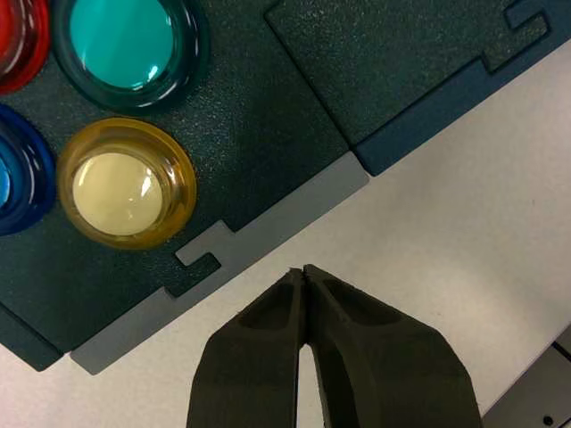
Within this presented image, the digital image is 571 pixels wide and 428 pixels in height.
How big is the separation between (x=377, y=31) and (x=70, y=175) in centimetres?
7.7

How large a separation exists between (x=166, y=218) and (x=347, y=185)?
4.6 centimetres

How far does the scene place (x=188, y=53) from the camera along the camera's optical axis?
8.1 cm

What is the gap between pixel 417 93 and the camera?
0.094m

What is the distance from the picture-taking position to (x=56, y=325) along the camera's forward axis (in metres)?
0.105

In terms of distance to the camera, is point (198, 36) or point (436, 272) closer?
point (198, 36)

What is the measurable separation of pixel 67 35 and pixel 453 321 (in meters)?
0.232

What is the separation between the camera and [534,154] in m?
0.197

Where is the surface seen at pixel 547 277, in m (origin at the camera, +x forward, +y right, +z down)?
(0.225, 0.152, 0.037)

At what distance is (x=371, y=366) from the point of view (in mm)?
72

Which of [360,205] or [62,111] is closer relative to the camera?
[62,111]

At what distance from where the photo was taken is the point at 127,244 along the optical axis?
0.310ft

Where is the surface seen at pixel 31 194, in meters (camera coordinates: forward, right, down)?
(0.089, -0.059, -0.004)

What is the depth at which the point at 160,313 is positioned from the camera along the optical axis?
10.7cm

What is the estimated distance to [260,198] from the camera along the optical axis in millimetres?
99

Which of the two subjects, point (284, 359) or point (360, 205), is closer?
point (284, 359)

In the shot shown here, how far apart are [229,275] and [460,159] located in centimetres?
14.2

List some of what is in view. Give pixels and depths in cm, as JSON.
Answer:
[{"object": "yellow button", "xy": [119, 193], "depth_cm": 8.7}, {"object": "teal button", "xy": [123, 40], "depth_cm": 7.7}]
